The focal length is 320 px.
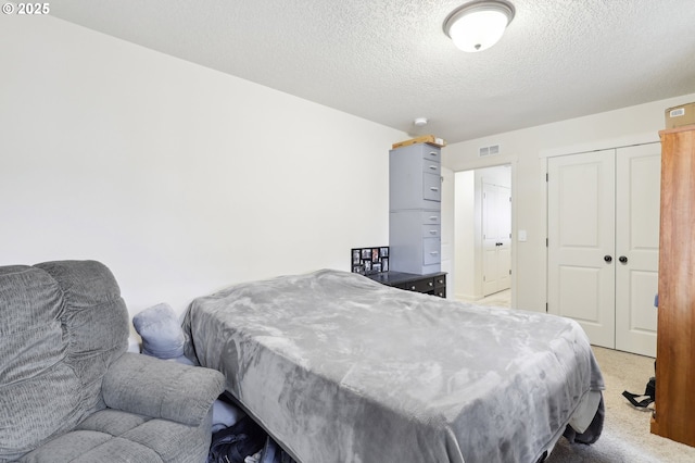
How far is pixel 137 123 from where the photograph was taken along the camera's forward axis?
206cm

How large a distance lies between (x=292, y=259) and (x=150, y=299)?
1.12 m

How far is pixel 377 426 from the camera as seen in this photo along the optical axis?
97 centimetres

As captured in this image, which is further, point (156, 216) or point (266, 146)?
point (266, 146)

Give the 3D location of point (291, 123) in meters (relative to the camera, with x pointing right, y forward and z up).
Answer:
(-0.50, 2.85, 0.97)

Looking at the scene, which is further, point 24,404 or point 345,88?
point 345,88

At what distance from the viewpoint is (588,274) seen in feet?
11.3

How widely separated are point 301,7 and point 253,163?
1224 mm

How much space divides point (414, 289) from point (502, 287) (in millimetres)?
3613

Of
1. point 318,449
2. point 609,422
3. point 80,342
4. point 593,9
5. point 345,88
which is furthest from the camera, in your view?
point 345,88

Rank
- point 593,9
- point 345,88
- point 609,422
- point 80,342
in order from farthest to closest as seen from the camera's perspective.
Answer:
point 345,88
point 609,422
point 593,9
point 80,342

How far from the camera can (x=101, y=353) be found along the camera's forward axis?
148 cm

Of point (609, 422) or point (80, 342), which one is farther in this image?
point (609, 422)

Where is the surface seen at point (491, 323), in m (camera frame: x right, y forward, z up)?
(0.77, 1.70, -0.49)

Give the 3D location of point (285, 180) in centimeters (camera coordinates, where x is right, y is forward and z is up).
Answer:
(-55, 280, 45)

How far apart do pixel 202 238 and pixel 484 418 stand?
208 centimetres

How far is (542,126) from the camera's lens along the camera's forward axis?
12.1 ft

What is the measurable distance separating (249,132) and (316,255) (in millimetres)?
1240

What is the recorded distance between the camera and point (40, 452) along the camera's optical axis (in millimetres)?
1100

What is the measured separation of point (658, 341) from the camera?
1.93 meters

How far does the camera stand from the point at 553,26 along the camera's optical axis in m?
1.86

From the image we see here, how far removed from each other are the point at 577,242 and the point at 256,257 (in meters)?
3.41

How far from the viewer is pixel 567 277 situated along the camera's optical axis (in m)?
3.57
